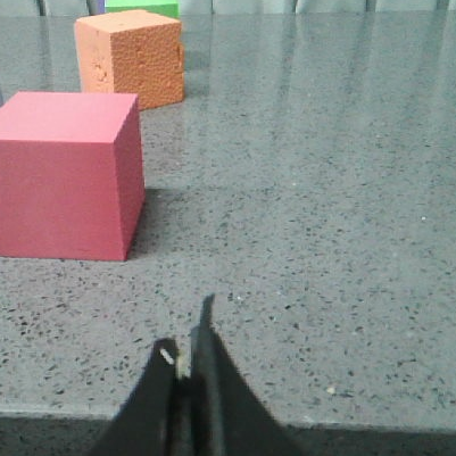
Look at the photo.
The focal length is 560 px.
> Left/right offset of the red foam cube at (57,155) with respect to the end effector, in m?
Close to 0.05 metres left.
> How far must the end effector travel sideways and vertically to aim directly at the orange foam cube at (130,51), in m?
About 0.04 metres left and 0.05 metres up.
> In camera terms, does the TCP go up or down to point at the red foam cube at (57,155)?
Up, in its own frame.
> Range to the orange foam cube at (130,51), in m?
Roughly 0.40 metres.
